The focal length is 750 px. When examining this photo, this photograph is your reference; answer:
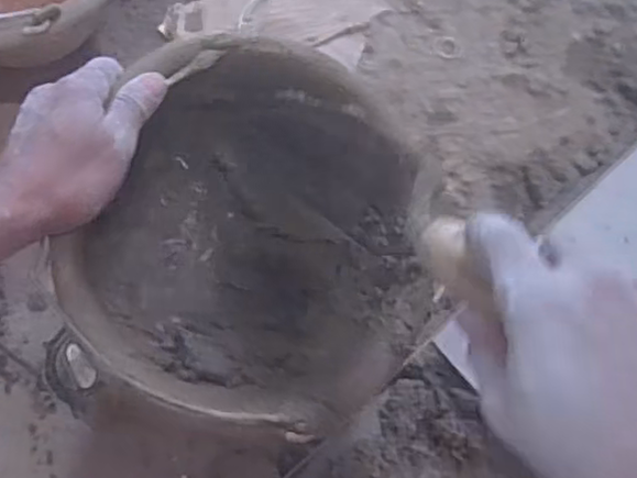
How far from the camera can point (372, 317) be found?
54.1cm

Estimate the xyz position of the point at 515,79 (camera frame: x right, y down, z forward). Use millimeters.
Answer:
(174, -151, 736)

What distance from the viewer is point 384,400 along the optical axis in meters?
0.621

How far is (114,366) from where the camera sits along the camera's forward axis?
433mm

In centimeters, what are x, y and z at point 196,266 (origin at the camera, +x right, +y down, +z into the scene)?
(-9.3, 2.0, 55.8)

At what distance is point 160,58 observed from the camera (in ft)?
1.497

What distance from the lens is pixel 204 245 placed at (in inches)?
22.10

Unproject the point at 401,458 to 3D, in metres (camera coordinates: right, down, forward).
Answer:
(0.052, 0.158, 0.611)

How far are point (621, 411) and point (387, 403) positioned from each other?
1.075 feet

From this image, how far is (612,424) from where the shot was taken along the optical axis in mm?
301

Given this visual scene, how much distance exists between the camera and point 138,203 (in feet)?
1.764

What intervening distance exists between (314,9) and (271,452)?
39.5 cm

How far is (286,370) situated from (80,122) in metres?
0.229

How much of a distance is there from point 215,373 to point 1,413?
0.206m

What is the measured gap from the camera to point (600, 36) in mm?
755

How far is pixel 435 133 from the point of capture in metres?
0.714
